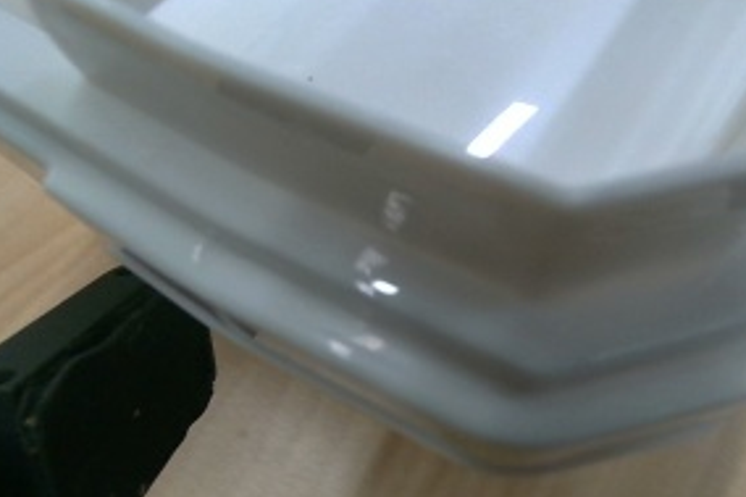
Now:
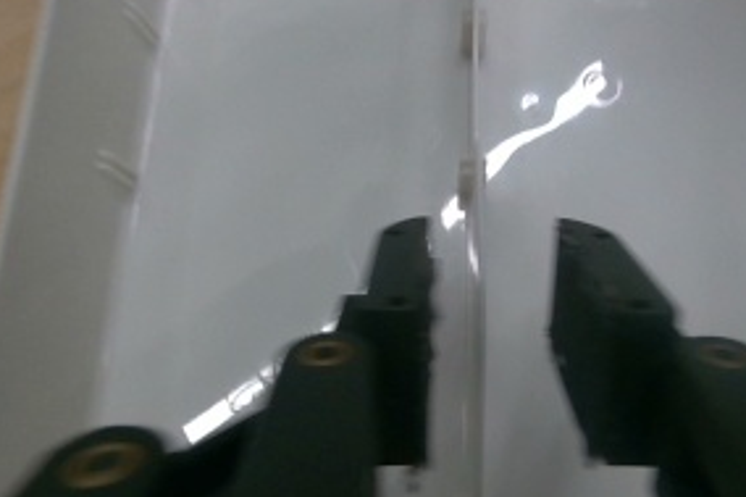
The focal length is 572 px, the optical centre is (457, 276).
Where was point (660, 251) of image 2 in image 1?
out of view
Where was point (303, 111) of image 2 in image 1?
out of view
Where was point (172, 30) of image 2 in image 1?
out of view
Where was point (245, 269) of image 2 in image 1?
out of view
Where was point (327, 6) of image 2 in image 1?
out of view
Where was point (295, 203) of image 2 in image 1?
out of view
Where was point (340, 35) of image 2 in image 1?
out of view
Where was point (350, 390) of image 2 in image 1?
on the gripper
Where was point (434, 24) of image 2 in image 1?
out of view
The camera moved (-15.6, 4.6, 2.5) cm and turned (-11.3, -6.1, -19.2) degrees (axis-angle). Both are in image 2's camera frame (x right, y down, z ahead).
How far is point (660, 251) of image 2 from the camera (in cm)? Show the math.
In image 1: out of view, so can't triangulate
Depth ≈ 13.9 cm
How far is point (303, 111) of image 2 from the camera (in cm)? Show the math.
In image 1: out of view, so can't triangulate
Depth ≈ 14.4 cm
